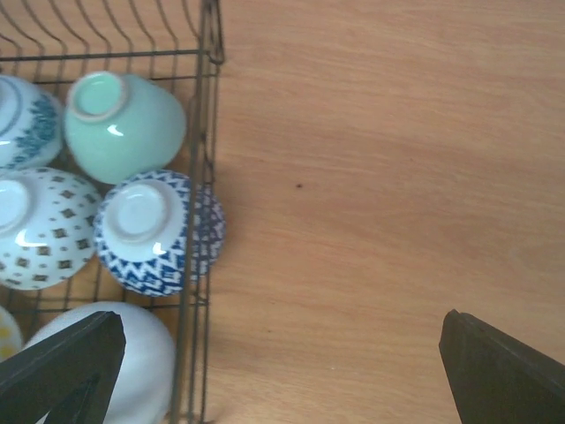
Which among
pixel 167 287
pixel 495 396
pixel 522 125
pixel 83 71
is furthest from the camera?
pixel 83 71

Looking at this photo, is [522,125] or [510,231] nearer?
[510,231]

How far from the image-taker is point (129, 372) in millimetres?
240

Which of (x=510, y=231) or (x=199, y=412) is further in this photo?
(x=510, y=231)

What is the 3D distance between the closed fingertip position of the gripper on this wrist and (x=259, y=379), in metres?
0.237

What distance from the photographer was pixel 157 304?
0.322 m

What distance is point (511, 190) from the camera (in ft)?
1.166

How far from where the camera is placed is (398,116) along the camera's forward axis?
0.389 metres

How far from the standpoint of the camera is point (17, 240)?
0.903 ft

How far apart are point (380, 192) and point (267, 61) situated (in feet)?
0.688

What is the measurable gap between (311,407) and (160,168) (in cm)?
25.8

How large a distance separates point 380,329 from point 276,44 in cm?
34.6

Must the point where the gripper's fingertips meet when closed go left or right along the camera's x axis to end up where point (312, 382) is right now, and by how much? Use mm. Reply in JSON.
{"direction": "right", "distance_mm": 27}

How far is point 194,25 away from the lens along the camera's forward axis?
0.437 m

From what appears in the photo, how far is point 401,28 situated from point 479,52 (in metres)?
0.099

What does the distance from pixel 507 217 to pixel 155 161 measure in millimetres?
351

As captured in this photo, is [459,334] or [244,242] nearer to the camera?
[459,334]

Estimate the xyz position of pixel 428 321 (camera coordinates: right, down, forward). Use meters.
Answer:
(0.135, 0.102, 0.314)

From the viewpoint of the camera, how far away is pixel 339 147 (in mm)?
377

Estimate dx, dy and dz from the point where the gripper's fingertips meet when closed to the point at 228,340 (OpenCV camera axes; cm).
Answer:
(-4.7, 8.5, 21.8)

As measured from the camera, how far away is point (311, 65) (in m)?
0.416

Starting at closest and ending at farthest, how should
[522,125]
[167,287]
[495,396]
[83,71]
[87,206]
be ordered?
1. [495,396]
2. [167,287]
3. [87,206]
4. [522,125]
5. [83,71]

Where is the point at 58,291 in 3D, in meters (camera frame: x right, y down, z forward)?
(-0.212, 0.078, 0.330)

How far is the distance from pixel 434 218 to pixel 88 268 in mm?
346

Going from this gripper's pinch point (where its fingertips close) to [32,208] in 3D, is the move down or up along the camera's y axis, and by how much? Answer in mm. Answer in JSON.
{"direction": "up", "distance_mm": 35}

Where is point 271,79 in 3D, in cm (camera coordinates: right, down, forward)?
(-1.0, -15.3, 41.0)

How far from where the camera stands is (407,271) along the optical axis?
0.330 meters
